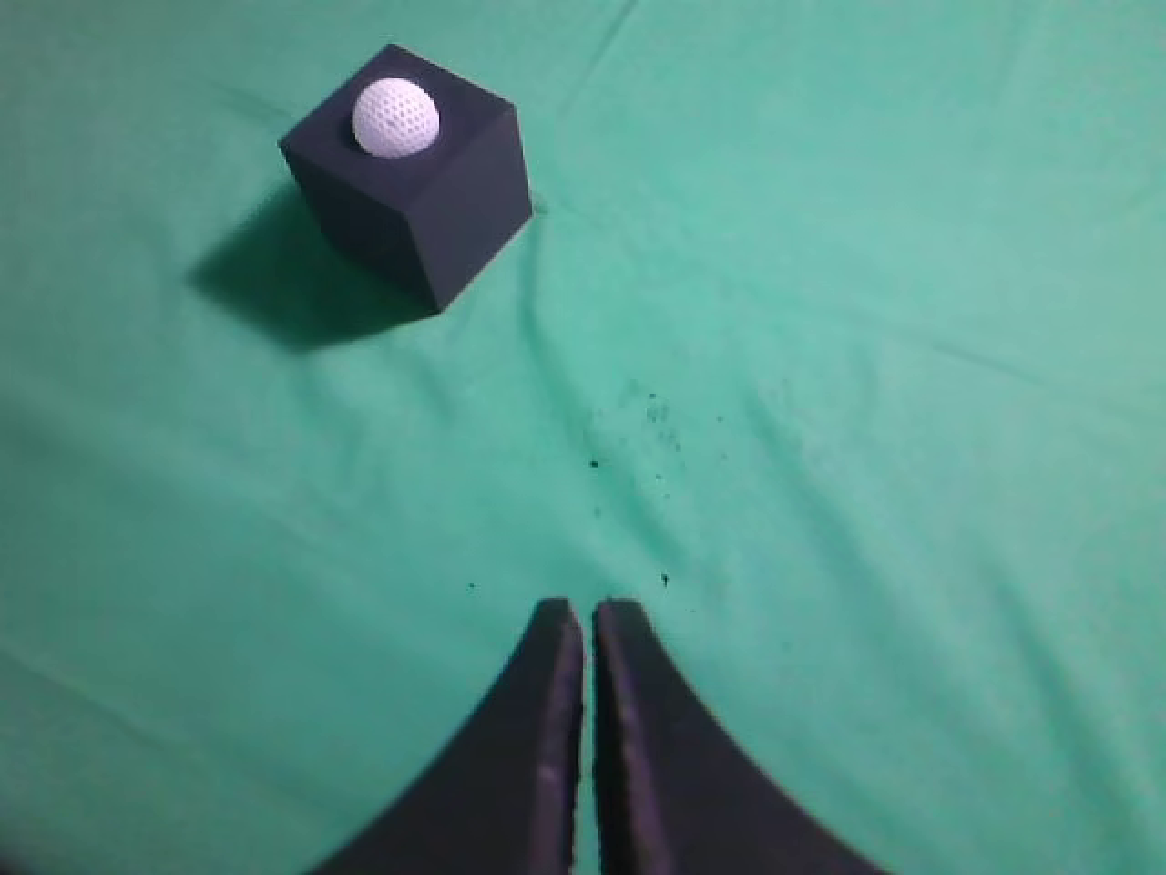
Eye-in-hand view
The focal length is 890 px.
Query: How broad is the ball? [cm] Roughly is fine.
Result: 4 centimetres.
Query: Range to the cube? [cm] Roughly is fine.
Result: 42 centimetres.
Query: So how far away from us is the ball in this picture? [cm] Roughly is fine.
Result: 41 centimetres.
